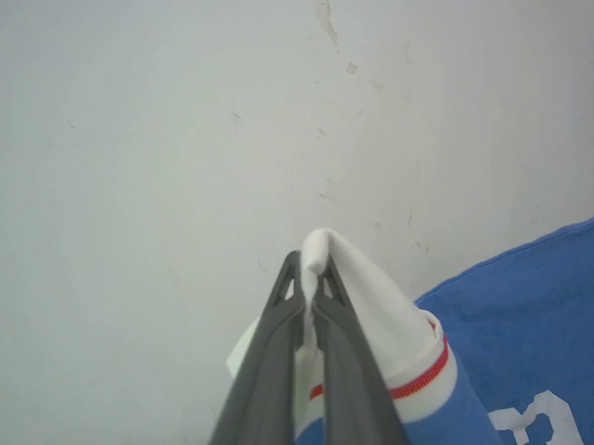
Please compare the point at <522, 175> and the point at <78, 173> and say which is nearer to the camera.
point at <78, 173>

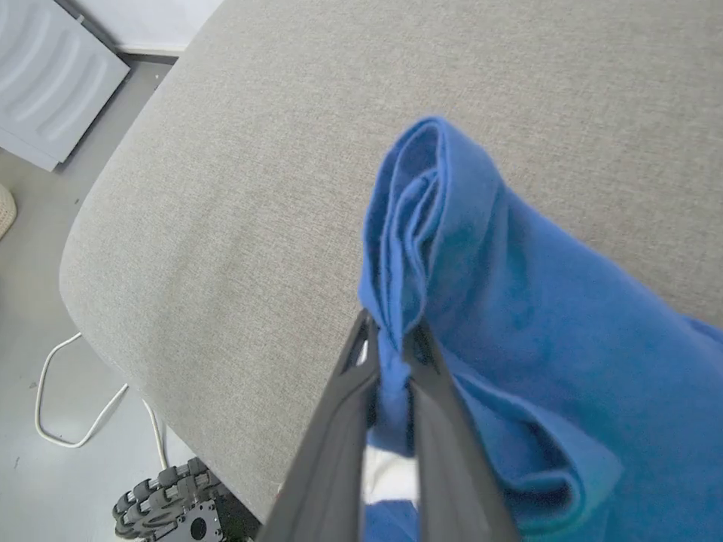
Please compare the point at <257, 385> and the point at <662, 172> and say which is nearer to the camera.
point at <662, 172>

